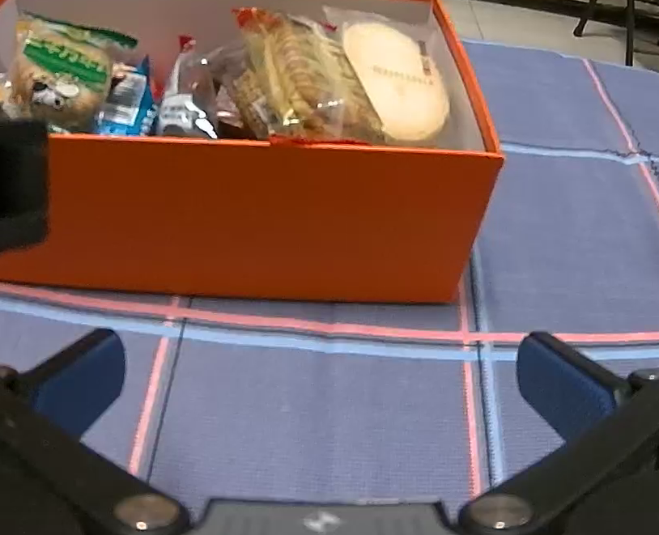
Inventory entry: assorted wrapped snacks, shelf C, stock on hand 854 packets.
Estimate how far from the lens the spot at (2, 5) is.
33.1 centimeters
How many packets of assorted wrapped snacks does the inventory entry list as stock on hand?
The entry lists 854 packets in stock.
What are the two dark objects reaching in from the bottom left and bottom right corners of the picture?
They are the gripper's two fingers, which have blue pads.
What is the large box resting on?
A checked cloth
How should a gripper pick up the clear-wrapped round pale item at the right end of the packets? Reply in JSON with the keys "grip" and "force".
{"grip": "pinch it gently from both sides and lift it straight up", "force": "light, as the contents may break"}
